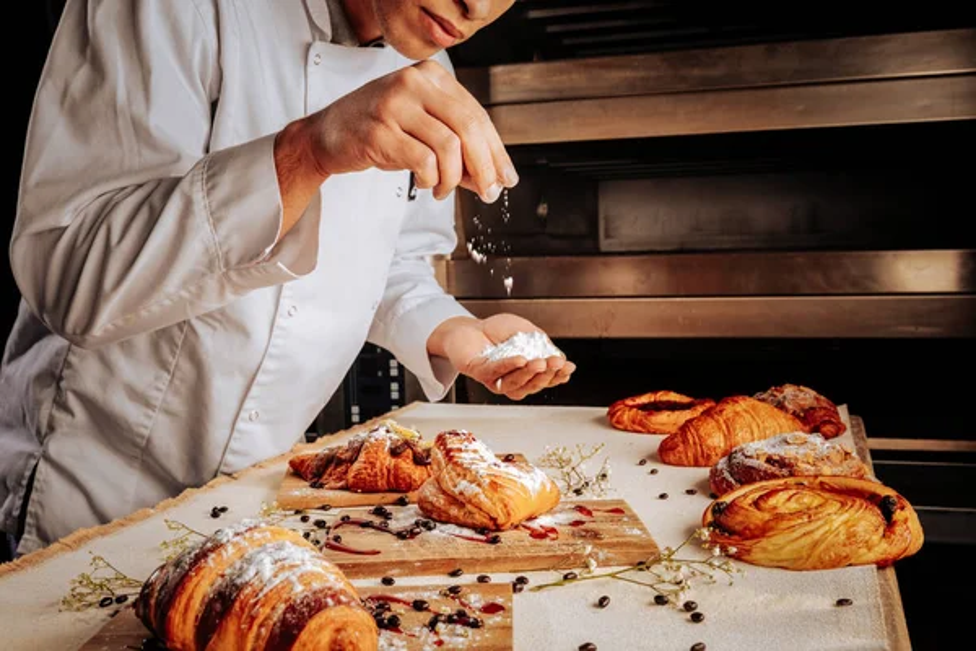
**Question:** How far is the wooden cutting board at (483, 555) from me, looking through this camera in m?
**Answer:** 0.916 metres

